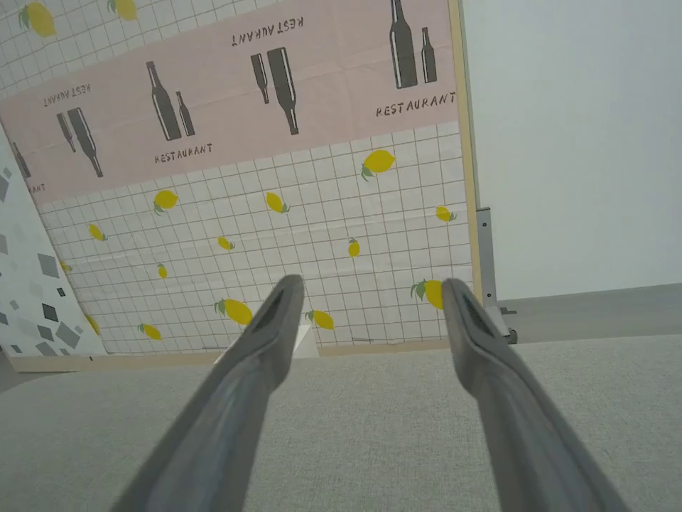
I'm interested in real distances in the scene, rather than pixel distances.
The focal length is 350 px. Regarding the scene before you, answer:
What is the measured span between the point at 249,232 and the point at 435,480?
2.630ft

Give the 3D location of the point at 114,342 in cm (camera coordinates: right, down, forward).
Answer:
(-77.1, 29.5, 123.0)

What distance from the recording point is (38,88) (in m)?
0.95

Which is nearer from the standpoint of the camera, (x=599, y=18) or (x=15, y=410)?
(x=15, y=410)

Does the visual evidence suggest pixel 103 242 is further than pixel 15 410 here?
Yes

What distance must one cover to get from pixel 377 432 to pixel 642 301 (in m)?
1.02

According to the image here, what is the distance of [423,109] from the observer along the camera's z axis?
74.9 cm

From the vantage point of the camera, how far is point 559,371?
1.095ft

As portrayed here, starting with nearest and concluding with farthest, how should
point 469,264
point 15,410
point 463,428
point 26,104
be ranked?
point 463,428 < point 15,410 < point 469,264 < point 26,104

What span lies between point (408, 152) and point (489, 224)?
1.143 feet

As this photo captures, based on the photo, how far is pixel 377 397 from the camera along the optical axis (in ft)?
1.16

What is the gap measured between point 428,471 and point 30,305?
152.9cm

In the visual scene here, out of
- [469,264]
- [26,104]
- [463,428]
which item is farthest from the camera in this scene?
[26,104]

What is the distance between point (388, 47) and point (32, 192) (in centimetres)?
111.7

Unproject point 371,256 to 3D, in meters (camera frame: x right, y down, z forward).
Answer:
(0.078, 0.001, 0.890)

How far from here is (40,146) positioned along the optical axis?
3.327ft

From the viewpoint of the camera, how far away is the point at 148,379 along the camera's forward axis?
49.5 cm

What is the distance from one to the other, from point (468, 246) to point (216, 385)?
81.3 centimetres

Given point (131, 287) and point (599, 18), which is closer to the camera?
point (599, 18)

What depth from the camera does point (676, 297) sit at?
90.0cm

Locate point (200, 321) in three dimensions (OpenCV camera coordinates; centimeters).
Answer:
(-42.9, 20.2, 110.6)

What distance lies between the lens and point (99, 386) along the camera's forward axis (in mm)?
503

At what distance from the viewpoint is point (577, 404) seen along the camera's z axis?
28.6cm
